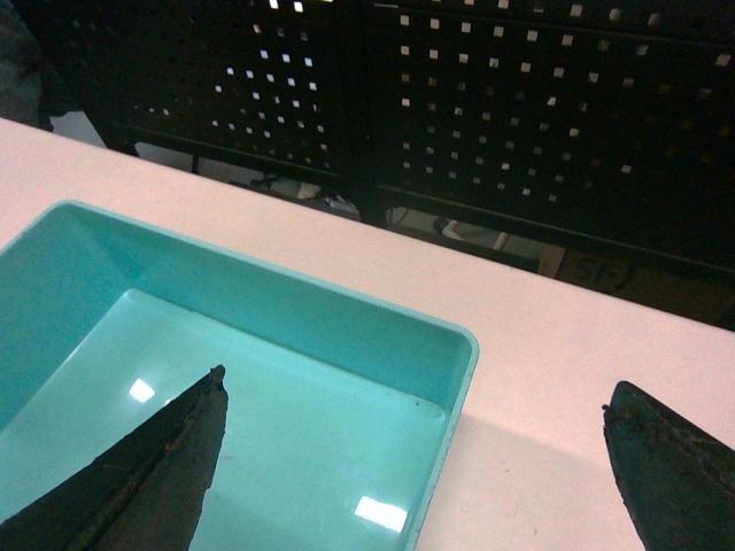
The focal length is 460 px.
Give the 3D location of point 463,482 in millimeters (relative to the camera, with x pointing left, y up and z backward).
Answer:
(-58, -131, -302)

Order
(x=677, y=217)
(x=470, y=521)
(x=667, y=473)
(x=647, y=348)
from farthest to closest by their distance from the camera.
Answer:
(x=677, y=217), (x=647, y=348), (x=470, y=521), (x=667, y=473)

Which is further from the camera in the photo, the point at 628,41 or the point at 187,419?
the point at 628,41

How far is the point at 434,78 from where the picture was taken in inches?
22.83

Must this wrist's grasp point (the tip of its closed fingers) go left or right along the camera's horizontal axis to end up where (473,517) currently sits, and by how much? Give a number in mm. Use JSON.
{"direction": "right", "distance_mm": 54}

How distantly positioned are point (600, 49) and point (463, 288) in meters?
0.317

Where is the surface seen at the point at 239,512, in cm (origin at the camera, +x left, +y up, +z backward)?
(8.8, -14.8, -29.7)

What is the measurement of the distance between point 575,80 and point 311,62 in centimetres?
35.3

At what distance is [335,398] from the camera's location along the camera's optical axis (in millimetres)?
333

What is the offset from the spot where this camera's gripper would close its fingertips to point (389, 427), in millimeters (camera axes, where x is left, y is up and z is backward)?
(-2, -77, -218)

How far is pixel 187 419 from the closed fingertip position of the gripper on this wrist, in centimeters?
4.7

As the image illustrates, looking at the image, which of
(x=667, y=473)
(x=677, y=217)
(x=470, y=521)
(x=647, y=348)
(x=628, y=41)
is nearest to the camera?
(x=667, y=473)

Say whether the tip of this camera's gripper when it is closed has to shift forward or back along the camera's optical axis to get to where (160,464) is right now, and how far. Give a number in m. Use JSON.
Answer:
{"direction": "back", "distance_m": 0.027}

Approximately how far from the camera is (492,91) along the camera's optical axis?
0.564m

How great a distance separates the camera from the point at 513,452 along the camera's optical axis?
312 mm

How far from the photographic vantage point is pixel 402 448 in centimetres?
31.2

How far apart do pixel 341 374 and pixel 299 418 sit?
4.3 cm

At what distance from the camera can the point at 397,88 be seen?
0.630 m

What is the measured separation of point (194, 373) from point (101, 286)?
0.116 metres

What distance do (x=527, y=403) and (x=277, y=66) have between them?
561 mm

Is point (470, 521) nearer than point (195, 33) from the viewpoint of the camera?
Yes

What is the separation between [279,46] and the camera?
622 millimetres

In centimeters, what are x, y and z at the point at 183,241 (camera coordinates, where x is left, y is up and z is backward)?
(12.0, 2.7, -28.8)

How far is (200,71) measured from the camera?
69.2 cm

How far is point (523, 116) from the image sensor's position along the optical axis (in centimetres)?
57.8

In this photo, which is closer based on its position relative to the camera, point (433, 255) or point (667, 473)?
point (667, 473)

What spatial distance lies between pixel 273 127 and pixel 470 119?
0.319 m
